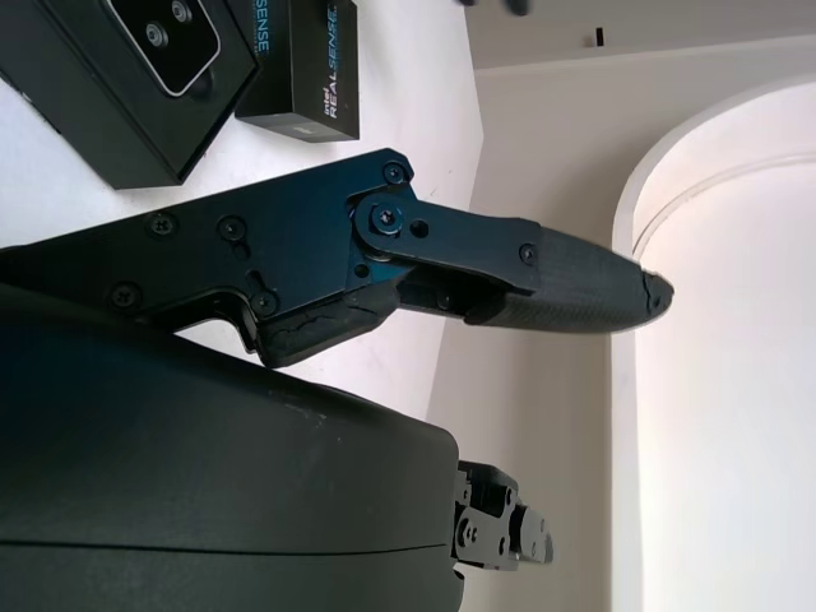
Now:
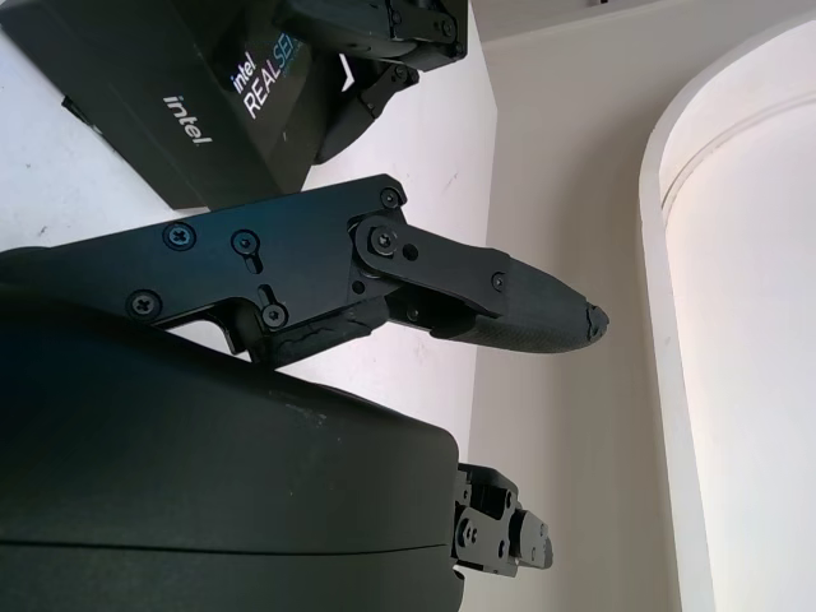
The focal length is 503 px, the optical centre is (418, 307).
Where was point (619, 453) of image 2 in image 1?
[568, 489]
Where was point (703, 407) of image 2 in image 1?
[654, 450]
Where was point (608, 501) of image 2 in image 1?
[553, 537]
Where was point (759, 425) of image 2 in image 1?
[707, 473]
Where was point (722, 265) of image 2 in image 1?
[686, 312]
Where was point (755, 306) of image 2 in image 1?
[714, 355]
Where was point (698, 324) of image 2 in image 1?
[657, 367]
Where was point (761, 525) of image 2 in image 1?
[700, 575]
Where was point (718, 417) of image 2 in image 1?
[668, 462]
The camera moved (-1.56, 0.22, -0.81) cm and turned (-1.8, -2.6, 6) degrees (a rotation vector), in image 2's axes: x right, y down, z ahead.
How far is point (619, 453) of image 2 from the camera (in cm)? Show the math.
In image 1: (568, 489)
Lens distortion: small
Corrected for the turn = (568, 489) rotated by (1.8, 2.6, -6) degrees = (609, 456)
Parallax in x = 609 - 619 = -10 px
Pixels from centre = 609 - 418 = 191 px
Depth = (focal length × move right - pixels from centre × move ahead) / parallax = (503 × (-1.56) - 191 × (-0.81)) / (-10) = (-784.68 - (-154.71)) / (-10) = -629.97 / (-10) = 63.0 cm
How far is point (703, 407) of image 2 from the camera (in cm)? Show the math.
In image 1: (654, 450)
Lens distortion: small
Corrected for the turn = (654, 450) rotated by (1.8, 2.6, -6) degrees = (694, 409)
Parallax in x = 694 - 703 = -9 px, too small to triangulate
Estimated depth ≈ 61.4 cm
